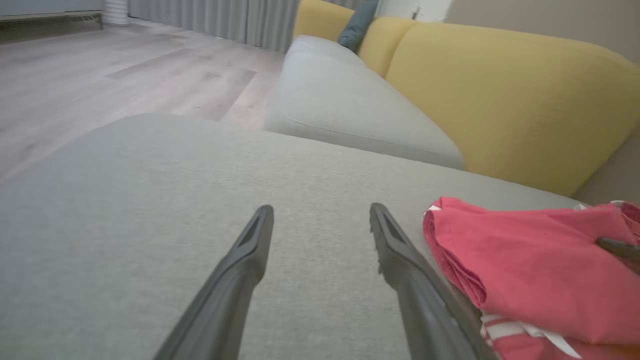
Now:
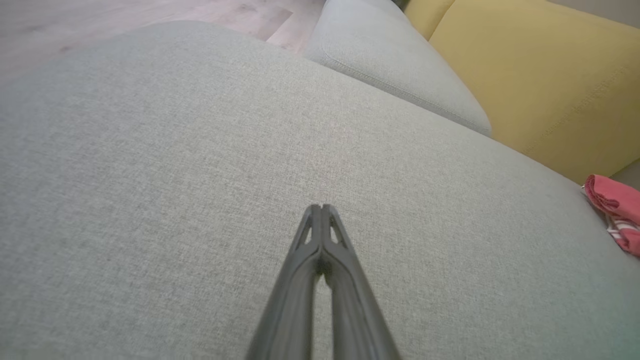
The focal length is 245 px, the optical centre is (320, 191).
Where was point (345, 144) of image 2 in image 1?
[304, 234]
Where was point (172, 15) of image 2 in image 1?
[138, 95]
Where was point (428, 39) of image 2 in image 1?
[384, 77]
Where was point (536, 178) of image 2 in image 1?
[516, 209]
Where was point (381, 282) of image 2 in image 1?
out of view
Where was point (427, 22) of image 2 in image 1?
[380, 61]
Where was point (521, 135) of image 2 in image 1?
[491, 156]
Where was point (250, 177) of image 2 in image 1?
hidden
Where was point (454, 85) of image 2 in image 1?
[416, 120]
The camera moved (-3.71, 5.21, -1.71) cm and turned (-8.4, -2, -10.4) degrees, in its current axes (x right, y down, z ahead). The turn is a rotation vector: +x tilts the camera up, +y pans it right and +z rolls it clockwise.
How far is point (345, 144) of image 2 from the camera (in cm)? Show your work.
Same point in image 1: (304, 234)
Lens distortion: small
Corrected for the turn = (304, 234) rotated by (8.4, 2, 10.4) degrees = (309, 195)
Shift in y = 195 - 144 = 51 px
Pixels from centre = 195 - 191 = 4 px
Depth = (focal length * move down - pixels from centre * move ahead) / shift = (245 * 5.21 - 4 * (-1.71)) / 51 = (1276.45 - (-6.84)) / 51 = 1283.29 / 51 = 25.2 cm
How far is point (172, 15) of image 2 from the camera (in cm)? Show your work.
Same point in image 1: (138, 95)
Lens distortion: too large to triangulate
Estimated depth ~ 119.3 cm
